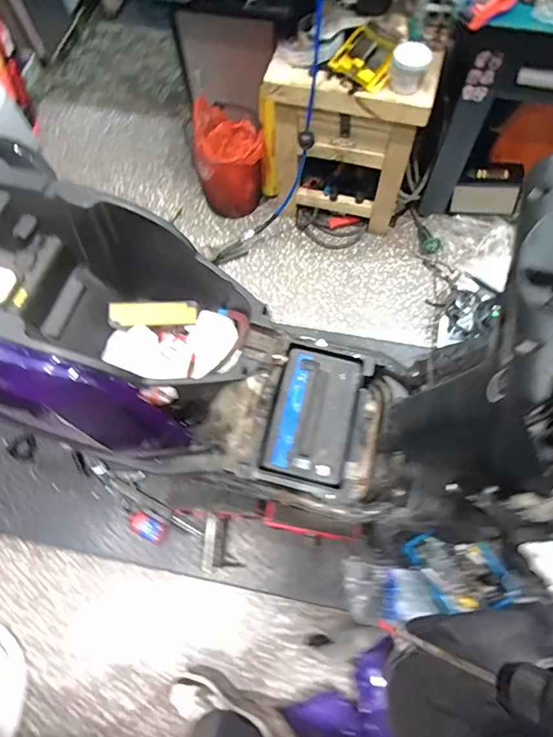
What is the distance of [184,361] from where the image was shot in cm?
83.3

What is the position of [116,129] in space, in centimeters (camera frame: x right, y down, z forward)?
(-69.1, -103.2, 190.6)

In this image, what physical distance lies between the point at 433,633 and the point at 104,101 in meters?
2.260

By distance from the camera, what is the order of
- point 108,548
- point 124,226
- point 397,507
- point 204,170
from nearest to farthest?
point 124,226
point 397,507
point 108,548
point 204,170

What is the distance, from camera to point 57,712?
1124 millimetres

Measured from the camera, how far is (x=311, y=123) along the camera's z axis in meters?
1.275

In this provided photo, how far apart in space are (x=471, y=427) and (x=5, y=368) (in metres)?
0.753

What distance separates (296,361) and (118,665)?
93.3 centimetres

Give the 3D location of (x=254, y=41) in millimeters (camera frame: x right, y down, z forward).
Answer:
(-66, -964, 1301)

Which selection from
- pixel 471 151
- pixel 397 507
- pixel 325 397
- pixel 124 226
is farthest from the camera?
pixel 471 151

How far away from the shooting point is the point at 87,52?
6.674ft

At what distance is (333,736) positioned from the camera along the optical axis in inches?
43.23

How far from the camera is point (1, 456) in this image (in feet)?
4.105

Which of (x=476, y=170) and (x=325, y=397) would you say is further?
(x=476, y=170)

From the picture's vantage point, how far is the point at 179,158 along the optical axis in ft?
5.876

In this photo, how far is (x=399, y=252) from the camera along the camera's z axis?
1.661 meters

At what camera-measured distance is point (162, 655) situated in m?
1.179

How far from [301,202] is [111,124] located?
971 millimetres

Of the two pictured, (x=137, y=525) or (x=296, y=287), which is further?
(x=296, y=287)

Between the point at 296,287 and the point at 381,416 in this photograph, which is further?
the point at 296,287

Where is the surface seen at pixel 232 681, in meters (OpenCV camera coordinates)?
(-0.115, 0.810, 1.144)

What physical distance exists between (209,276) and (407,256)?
1.094 m

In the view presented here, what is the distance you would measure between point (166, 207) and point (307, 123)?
71.9 cm
